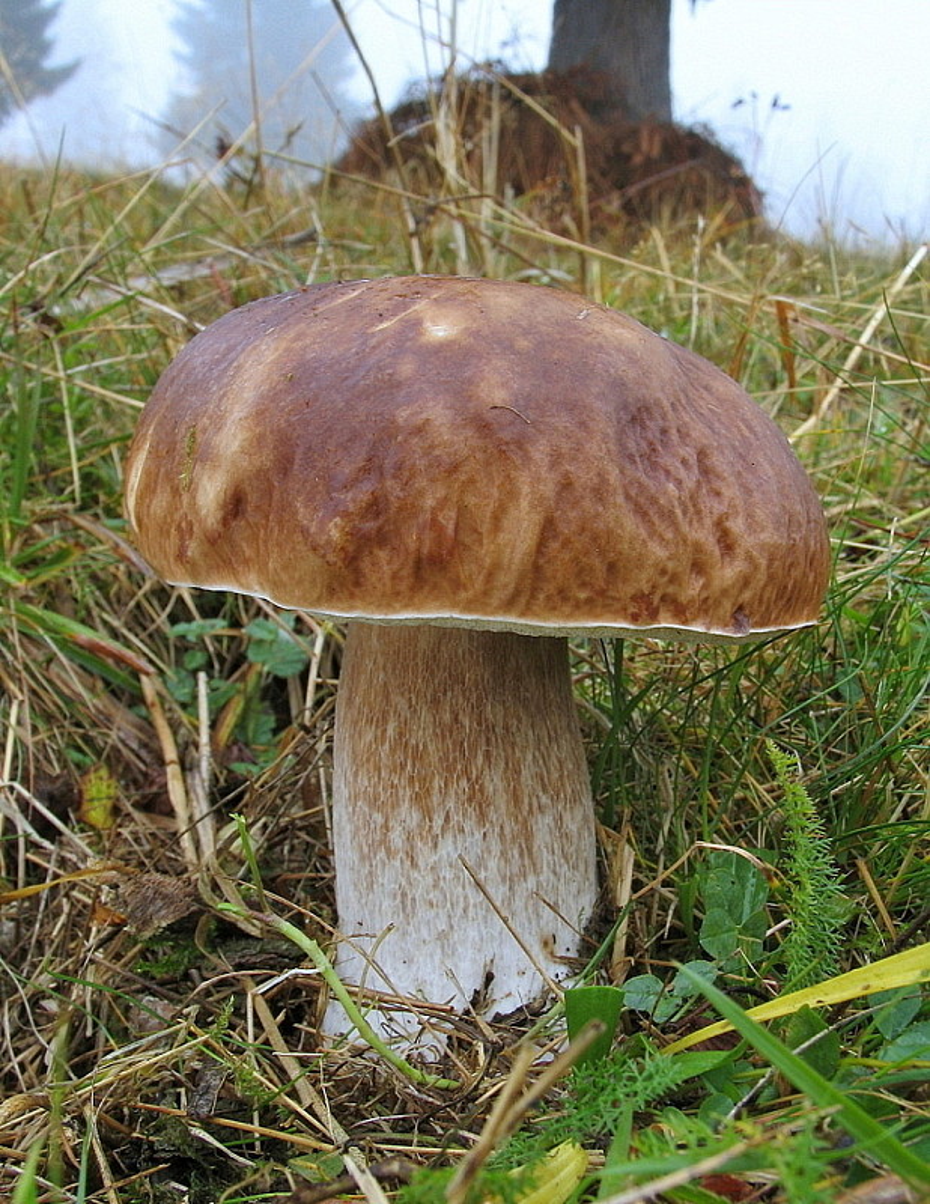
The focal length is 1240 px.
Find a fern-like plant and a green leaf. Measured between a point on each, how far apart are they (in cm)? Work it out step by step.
Fern-like plant: pixel (805, 882), depth ≈ 25.2 cm
Green leaf: pixel (593, 1010), depth ≈ 24.3 cm
Difference in the image plane ≈ 5.0 cm
Depth difference = 25.2 - 24.3 = 0.9 cm
Straight-line distance = √(difference in the image plane² + depth difference²) = √(5.0² + 0.9²) = 5.1 cm
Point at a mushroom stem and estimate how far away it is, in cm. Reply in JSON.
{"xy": [458, 816], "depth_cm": 29.3}
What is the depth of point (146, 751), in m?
0.39
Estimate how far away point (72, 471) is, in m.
0.43
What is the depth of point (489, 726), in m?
0.30
